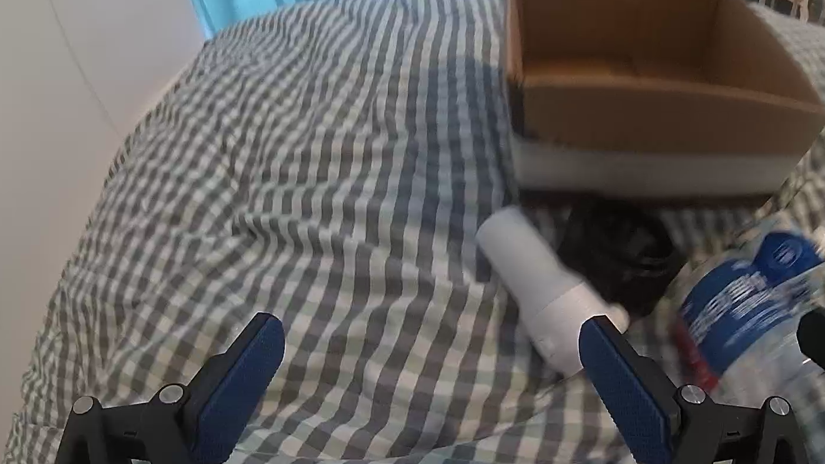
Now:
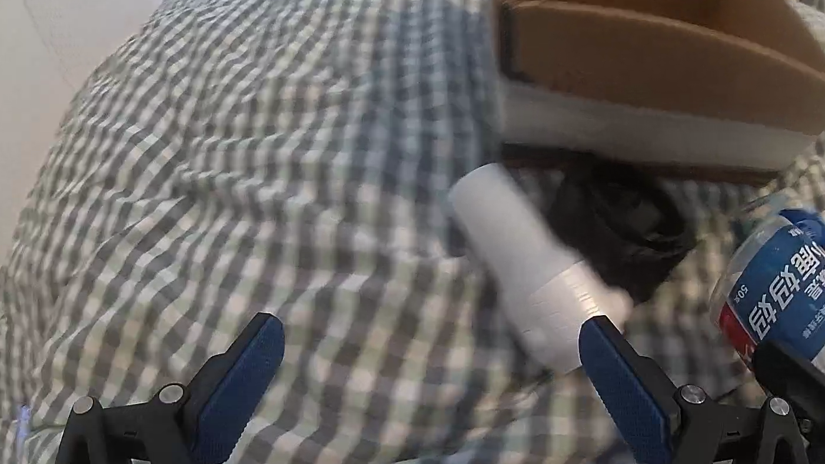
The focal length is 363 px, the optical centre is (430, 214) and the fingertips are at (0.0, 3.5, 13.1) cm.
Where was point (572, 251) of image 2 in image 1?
[577, 274]
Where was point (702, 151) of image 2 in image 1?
[695, 183]
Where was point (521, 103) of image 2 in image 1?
[532, 157]
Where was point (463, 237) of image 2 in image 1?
[489, 267]
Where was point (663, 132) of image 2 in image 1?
[657, 171]
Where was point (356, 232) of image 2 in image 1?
[402, 265]
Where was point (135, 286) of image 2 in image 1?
[206, 308]
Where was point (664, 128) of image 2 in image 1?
[657, 168]
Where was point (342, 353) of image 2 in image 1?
[391, 360]
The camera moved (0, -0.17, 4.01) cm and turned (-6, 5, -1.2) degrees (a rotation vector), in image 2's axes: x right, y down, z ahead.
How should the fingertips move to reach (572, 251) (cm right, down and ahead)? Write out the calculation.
In image 1: (577, 274)
Lens distortion: too large to triangulate
Estimated depth ≈ 15.0 cm
Right of the camera ≈ 6.2 cm
Down from the camera ≈ 1.6 cm
Offset = (right, down, depth) - fingertips = (6.2, 1.6, 15.0) - (0.0, 3.5, 13.1) = (6.2, -1.9, 1.9) cm
If I closed now, would that point be between the fingertips? no
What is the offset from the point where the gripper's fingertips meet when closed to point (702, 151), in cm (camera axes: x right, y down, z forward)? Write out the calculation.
In image 1: (695, 183)
Lens distortion: too large to triangulate
Estimated depth ≈ 15.9 cm
Right of the camera ≈ 15.3 cm
Down from the camera ≈ -3.6 cm
Offset = (right, down, depth) - fingertips = (15.3, -3.6, 15.9) - (0.0, 3.5, 13.1) = (15.3, -7.1, 2.8) cm
If I closed now, would that point be between the fingertips? no
